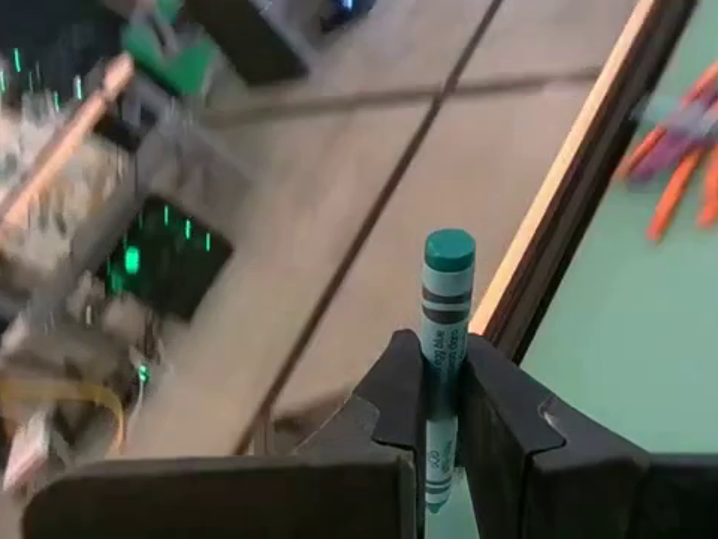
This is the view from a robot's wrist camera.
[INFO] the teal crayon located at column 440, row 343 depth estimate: 9 cm
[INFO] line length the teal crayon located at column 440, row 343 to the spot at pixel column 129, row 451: 244 cm
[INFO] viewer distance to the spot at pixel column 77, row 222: 251 cm
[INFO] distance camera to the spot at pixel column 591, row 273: 25 cm
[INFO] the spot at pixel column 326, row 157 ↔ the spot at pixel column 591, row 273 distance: 219 cm
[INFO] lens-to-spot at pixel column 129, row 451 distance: 217 cm
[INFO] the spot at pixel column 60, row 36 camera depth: 239 cm
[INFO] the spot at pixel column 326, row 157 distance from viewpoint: 235 cm
